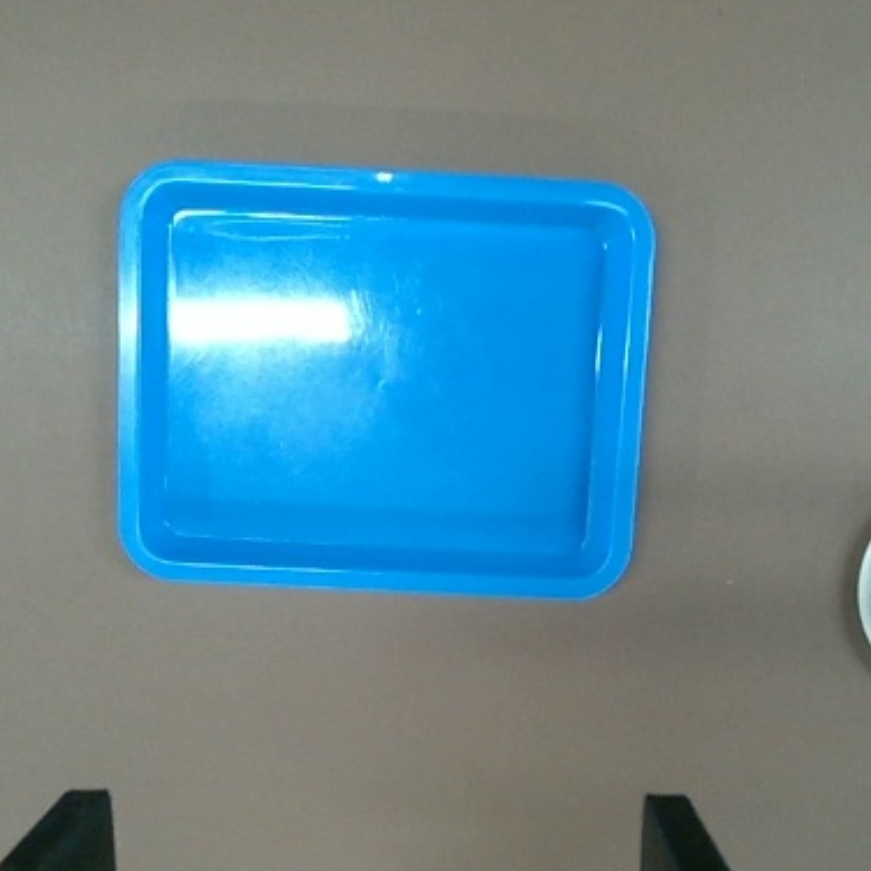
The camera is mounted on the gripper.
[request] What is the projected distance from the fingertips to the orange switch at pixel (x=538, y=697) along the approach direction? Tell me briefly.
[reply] No orange switch in view, so I can't say.
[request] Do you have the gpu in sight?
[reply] No
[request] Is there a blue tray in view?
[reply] Yes
